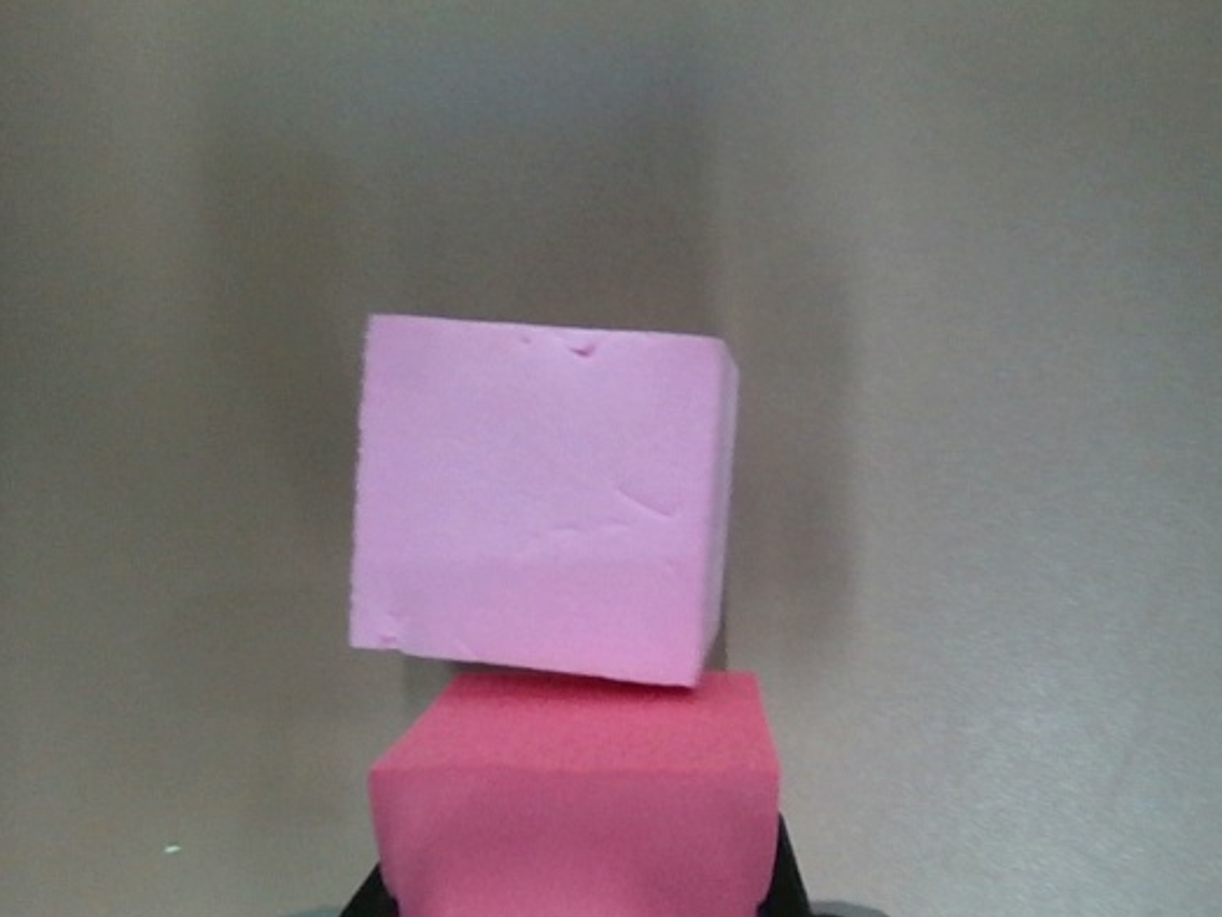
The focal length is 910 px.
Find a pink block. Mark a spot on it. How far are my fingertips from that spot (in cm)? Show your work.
Where the fingertips would meet: pixel (593, 850), depth ≈ 16.4 cm
Pink block: pixel (579, 831), depth ≈ 12.3 cm
Forward = object depth - fingertip depth = 12.3 - 16.4 = -4.1 cm
Right of the fingertips ≈ 0.1 cm
Down from the fingertips ≈ -1.7 cm
Total distance = √(forward² + right² + down²) = √((-4.1)² + 0.1² + (-1.7)²) = 4.4 cm
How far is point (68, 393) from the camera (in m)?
0.240
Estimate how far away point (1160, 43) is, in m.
0.190
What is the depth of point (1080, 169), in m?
0.194
